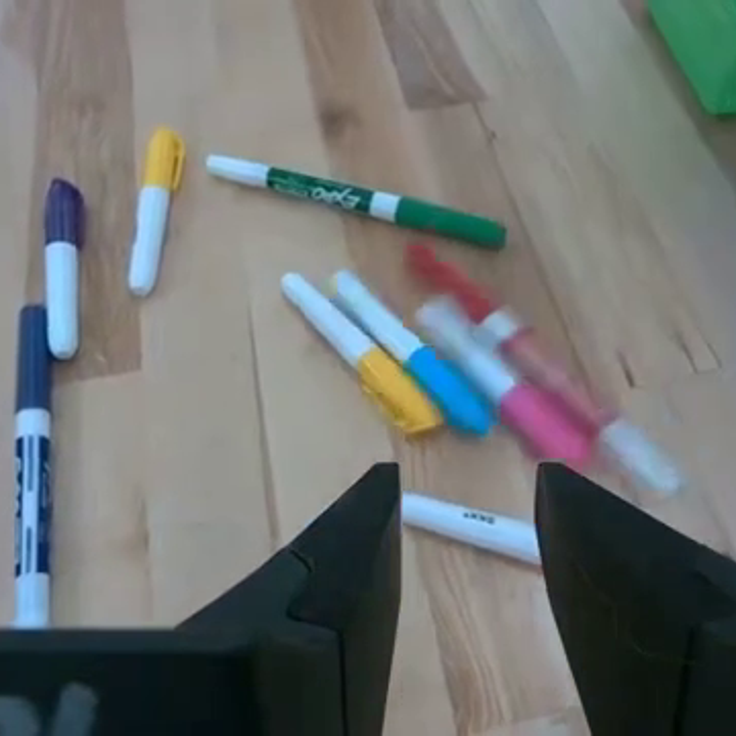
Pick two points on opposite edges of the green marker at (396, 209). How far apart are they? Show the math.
Real span ≈ 13.6 cm
Endpoints: (207, 159), (503, 237)
Apparent span = sqrt((503 - 207)^2 + (237 - 159)^2) = 306 px
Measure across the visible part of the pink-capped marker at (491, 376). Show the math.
Real span ≈ 8.7 cm
Endpoints: (422, 307), (582, 465)
Apparent span = sqrt((582 - 422)^2 + (465 - 307)^2) = 225 px
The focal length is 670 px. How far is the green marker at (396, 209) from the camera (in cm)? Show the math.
Distance = focal length * real span / apparent span = 670 * 13.6 / 306 = 29.8 cm
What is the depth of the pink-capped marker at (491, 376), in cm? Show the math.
Distance = focal length * real span / apparent span = 670 * 8.7 / 225 = 25.9 cm
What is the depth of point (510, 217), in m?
0.290
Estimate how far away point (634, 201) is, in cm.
29.4
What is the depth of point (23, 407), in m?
0.235
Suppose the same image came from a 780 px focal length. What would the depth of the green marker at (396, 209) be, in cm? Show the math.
Distance = focal length * real span / apparent span = 780 * 13.6 / 306 = 34.7 cm
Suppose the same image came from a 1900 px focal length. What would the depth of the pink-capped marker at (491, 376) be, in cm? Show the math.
Distance = focal length * real span / apparent span = 1900 * 8.7 / 225 = 73.5 cm
